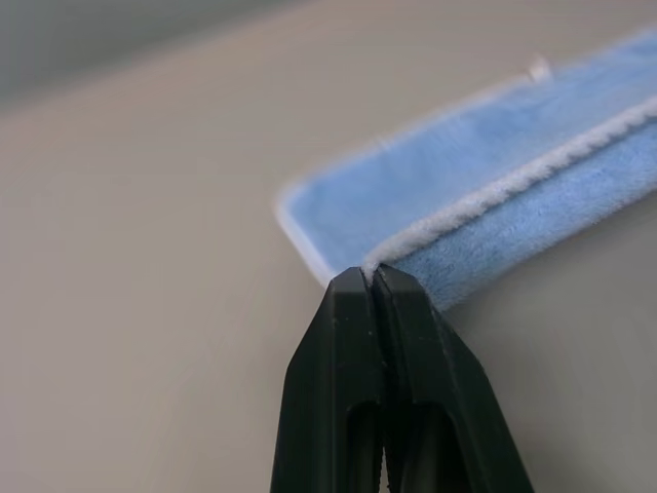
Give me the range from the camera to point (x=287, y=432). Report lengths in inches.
Roughly 2.3 inches
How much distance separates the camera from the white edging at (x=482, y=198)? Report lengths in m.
Roughly 0.103 meters
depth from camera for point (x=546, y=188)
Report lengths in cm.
Roughly 10.9 centimeters
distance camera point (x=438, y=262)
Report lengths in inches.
Roughly 4.0 inches
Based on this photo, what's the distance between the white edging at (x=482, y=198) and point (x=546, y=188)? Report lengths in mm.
Roughly 21 millimeters
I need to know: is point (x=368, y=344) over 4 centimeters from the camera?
Yes
